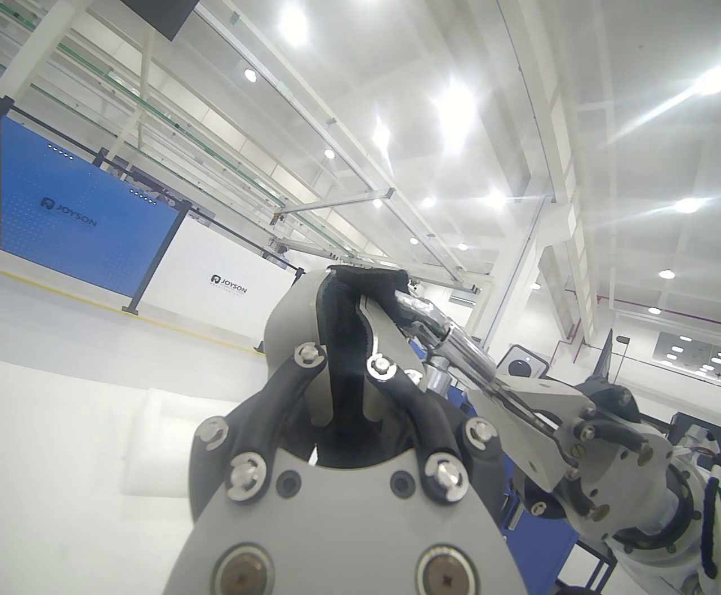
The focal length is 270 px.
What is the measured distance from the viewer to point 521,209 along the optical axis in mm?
4521

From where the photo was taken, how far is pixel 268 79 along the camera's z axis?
364.0 centimetres

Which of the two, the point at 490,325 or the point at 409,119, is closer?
the point at 409,119

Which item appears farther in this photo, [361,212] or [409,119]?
[361,212]

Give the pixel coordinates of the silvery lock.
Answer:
(456, 341)

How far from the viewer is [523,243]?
4.717m

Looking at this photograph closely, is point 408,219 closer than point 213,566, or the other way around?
point 213,566

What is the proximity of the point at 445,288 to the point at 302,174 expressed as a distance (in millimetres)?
4389

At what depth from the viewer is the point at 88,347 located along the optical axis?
5.417 ft

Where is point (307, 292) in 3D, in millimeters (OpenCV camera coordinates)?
(-18, -2, 115)

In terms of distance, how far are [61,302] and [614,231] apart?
742.4 centimetres

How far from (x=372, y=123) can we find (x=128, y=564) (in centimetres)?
513.6

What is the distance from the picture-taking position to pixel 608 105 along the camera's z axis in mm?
2928

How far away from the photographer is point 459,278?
6.057 m

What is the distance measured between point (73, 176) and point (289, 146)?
4.101 meters

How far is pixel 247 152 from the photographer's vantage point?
6.364 meters

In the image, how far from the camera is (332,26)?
322.0 cm

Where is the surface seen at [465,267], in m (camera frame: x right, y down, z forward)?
(2.782, -0.731, 6.465)
